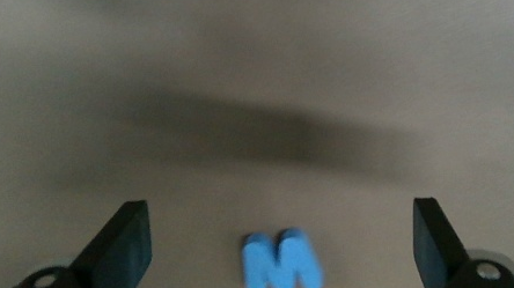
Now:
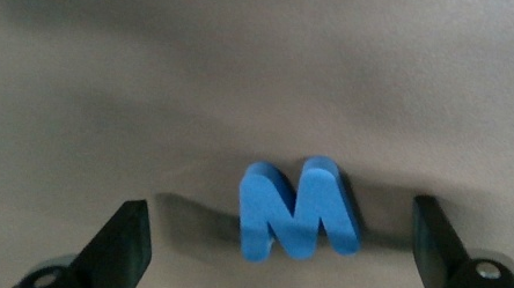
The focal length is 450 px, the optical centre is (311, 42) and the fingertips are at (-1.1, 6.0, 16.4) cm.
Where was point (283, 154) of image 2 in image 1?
[270, 227]
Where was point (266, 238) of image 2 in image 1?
[262, 283]
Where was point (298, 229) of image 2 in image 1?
[282, 276]
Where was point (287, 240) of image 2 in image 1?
[276, 282]
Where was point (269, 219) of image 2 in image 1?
[263, 270]
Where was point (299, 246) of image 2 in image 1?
[283, 286]
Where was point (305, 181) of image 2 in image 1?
[286, 245]
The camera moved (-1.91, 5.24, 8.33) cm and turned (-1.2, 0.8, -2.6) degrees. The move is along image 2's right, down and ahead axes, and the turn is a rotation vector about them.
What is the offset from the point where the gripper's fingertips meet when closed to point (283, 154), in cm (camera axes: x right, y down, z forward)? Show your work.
In image 1: (270, 227)
Lens distortion: small
With the camera's turn undone = (270, 227) rotated by (1.2, -0.8, 2.6) degrees = (256, 214)
Shift in y = 214 - 154 = 60 px
Pixels from centre = 214 - 42 = 172 px
Depth = (focal length × move down - pixels from centre × move ahead) / shift = (450 × 5.24 - 172 × 8.33) / 60 = (2358 - 1432.76) / 60 = 925.24 / 60 = 15.4 cm
Right of the camera = (x - centre x) × depth / focal length = (283 - 311) × 15.4 / 450 = -1.0 cm
Down from the camera = (y - centre y) × depth / focal length = (154 - 42) × 15.4 / 450 = 3.8 cm
Offset = (right, down, depth) - fingertips = (-1.0, 3.8, 15.4) - (-1.1, 6.0, 16.4) = (0.1, -2.2, -1.0) cm
Between the fingers? no
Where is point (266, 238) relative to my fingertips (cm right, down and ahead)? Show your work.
In image 1: (262, 283)
Lens distortion: small, but the point shifts too little to triangulate reliably
Estimated depth ≈ 14.6 cm
Right of the camera = (x - centre x) × depth / focal length = (266 - 311) × 14.6 / 450 = -1.5 cm
Down from the camera = (y - centre y) × depth / focal length = (238 - 42) × 14.6 / 450 = 6.4 cm
Offset = (right, down, depth) - fingertips = (-1.5, 6.4, 14.6) - (-1.1, 6.0, 16.4) = (-0.4, 0.4, -1.8) cm
Between the fingers? yes
